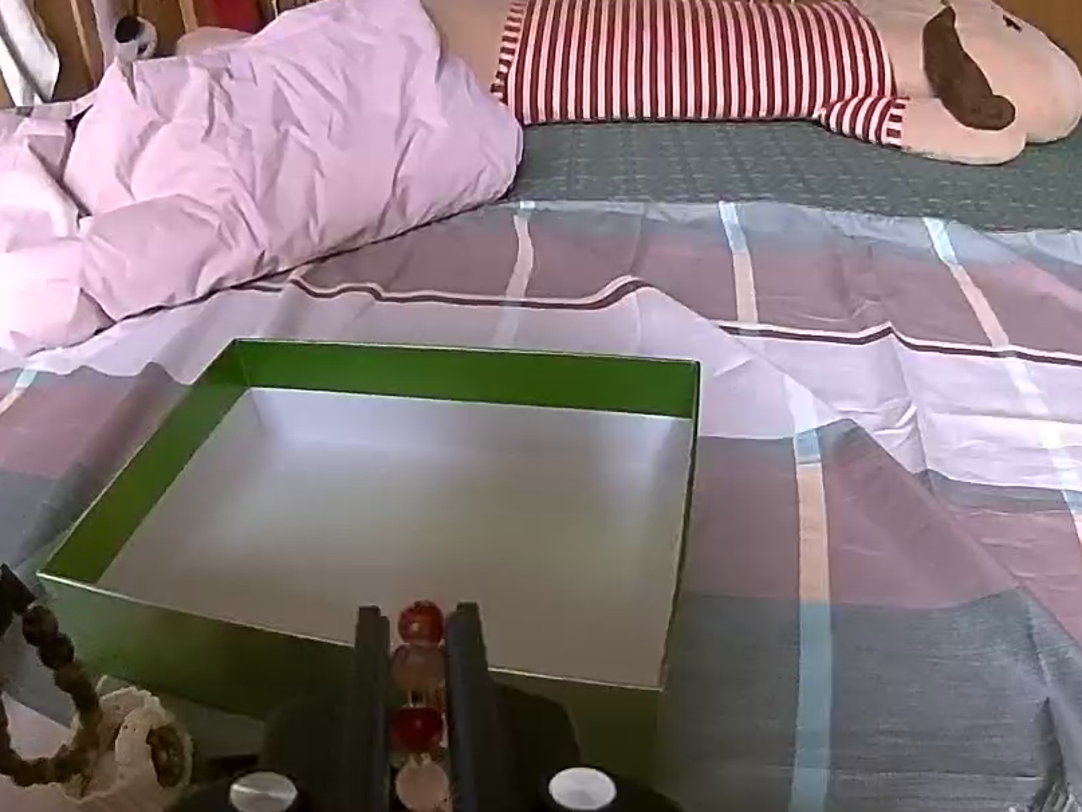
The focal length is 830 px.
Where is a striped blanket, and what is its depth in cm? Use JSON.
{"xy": [959, 677], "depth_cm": 29.9}
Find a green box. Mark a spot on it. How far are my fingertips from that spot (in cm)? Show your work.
Where the fingertips would meet: at (429, 649), depth ≈ 12.9 cm
Green box: at (311, 483), depth ≈ 48.1 cm
Forward = object depth - fingertip depth = 48.1 - 12.9 = 35.2 cm
Right of the fingertips ≈ -6.6 cm
Down from the fingertips ≈ 0.0 cm
Straight-line distance = √(forward² + right² + down²) = √(35.2² + (-6.6)² + 0.0²) = 35.8 cm
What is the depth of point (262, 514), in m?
0.47
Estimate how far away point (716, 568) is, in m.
0.39
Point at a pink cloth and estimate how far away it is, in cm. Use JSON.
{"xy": [311, 138], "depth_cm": 71.8}
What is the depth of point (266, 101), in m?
0.74
